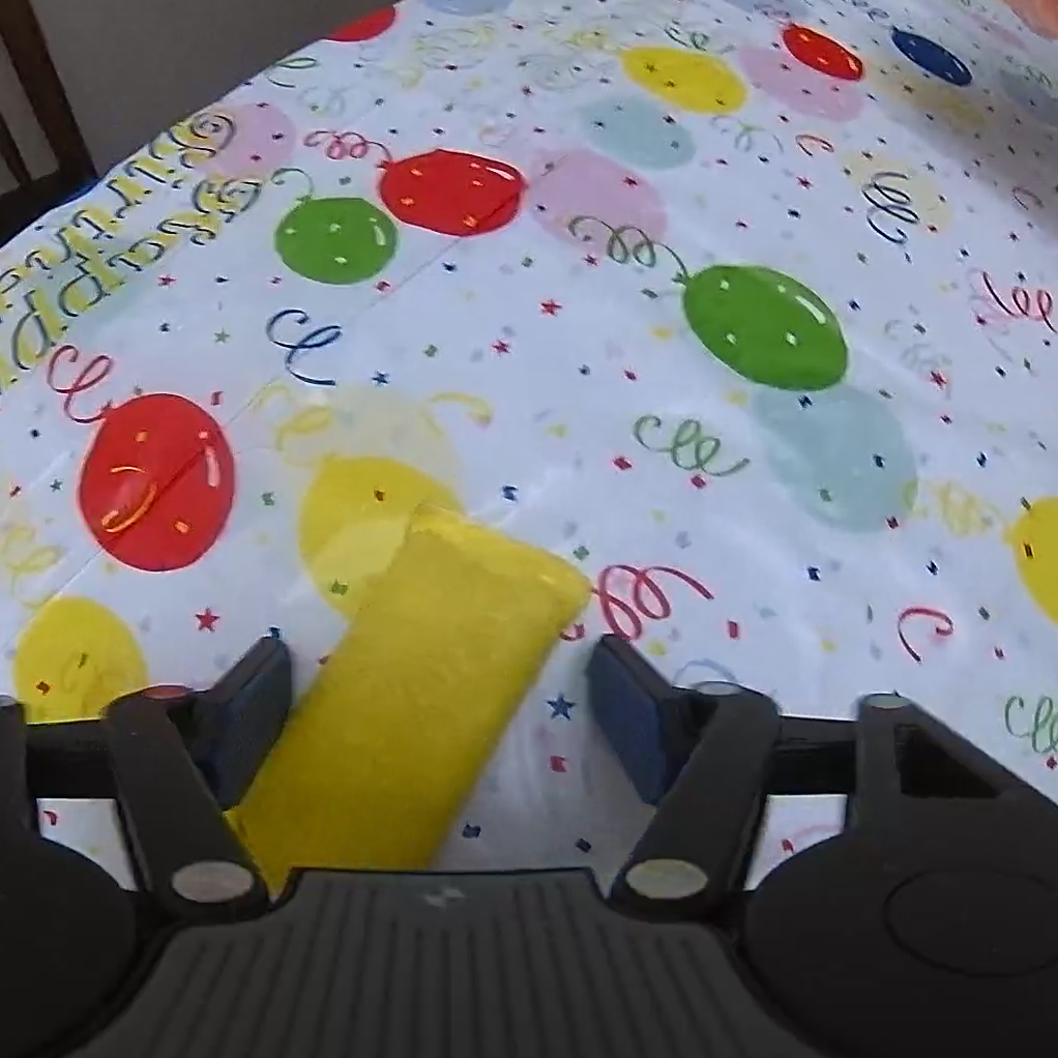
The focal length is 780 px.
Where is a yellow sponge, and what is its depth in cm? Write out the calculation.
Pixel: (371, 771)
Edge pixels: (323, 667), (483, 765)
Apparent size = √((483 - 323)² + (765 - 667)²) = 188 px
Actual size ≈ 3.7 cm
Distance from the camera = focal length × actual size / apparent size = 780 × 3.7 / 188 = 15.4 cm
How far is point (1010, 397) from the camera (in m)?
0.190
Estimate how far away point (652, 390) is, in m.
0.195
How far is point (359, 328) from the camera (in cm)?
20.7
